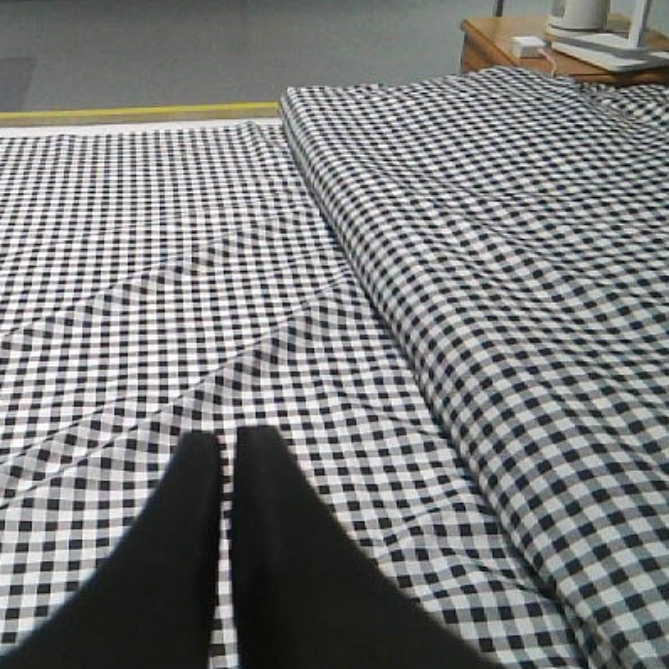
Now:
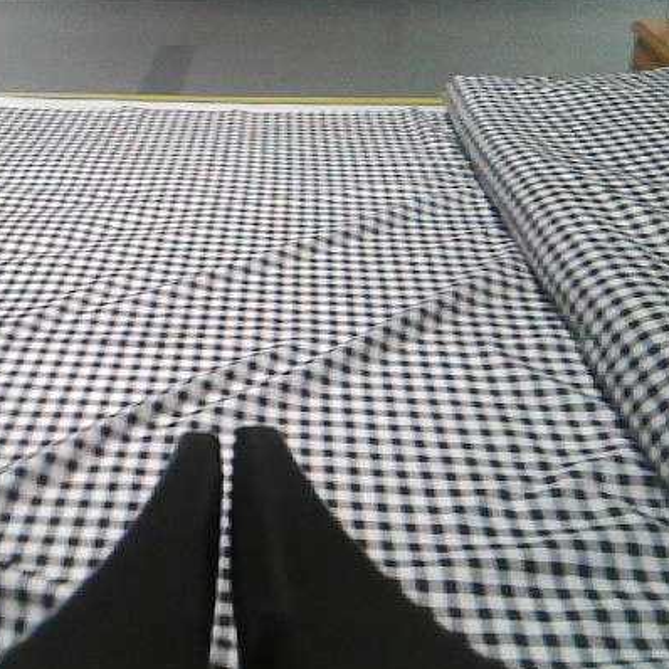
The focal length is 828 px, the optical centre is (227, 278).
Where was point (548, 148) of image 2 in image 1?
[379, 162]
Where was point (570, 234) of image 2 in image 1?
[402, 256]
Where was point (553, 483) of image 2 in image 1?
[394, 543]
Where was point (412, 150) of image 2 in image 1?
[248, 168]
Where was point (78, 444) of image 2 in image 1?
out of view
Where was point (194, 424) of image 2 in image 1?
[0, 521]
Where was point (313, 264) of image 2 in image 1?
[143, 307]
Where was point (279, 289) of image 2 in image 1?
[105, 341]
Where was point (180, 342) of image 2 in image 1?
out of view
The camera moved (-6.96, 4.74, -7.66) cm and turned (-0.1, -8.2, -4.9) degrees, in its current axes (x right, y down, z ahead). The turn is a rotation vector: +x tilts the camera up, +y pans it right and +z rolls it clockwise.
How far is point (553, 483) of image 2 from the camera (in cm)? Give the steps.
In image 1: (394, 543)
Lens distortion: small
With the camera's turn undone = (394, 543) rotated by (0.1, 8.2, 4.9) degrees = (497, 571)
Disparity in y = 571 - 483 = 88 px
Pixels from centre = 571 - 278 = 293 px
Depth = (focal length × move down - pixels from centre × move ahead) / disparity = (828 × 4.74 - 293 × (-7.66)) / 88 = (3924.72 - (-2244.38)) / 88 = 6169.1 / 88 = 70.1 cm
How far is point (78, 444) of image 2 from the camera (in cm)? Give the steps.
In image 1: out of view, so can't triangulate
Depth by eye ≈ 73.6 cm
